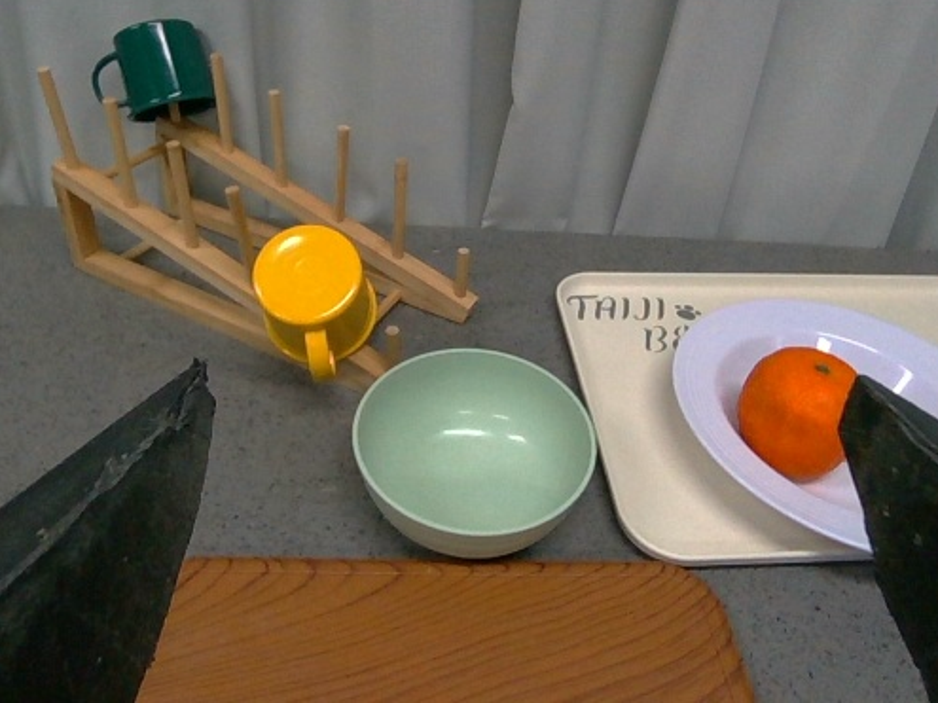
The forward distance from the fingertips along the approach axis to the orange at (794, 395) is 0.269 m.
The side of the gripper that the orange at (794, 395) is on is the right.
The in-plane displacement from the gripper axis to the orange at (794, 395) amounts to 0.196 m to the right and 0.228 m down.
